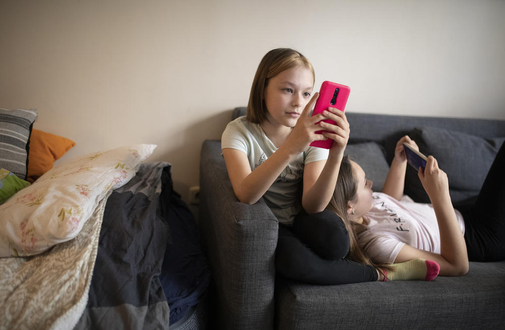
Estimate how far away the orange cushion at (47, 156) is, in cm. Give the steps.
Opposite edges: (32, 128), (32, 182)
Physical size ~ 25.5 cm
Apparent size = 182 - 128 = 54 px
Focal length ~ 310 px
Depth = focal length * physical size / apparent size = 310 * 25.5 / 54 = 146.4 cm
